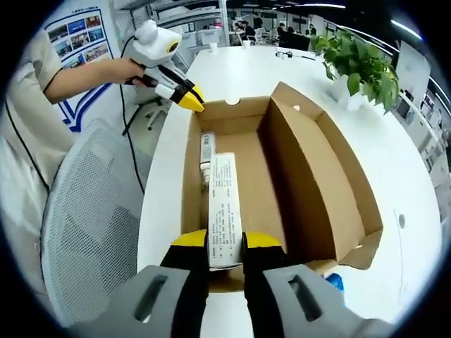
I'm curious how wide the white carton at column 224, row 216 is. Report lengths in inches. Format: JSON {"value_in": 1}
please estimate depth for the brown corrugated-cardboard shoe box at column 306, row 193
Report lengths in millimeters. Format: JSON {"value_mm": 172}
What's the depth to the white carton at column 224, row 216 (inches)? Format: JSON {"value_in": 5}
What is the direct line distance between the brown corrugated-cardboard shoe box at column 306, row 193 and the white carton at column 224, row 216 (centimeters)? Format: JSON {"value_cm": 12}
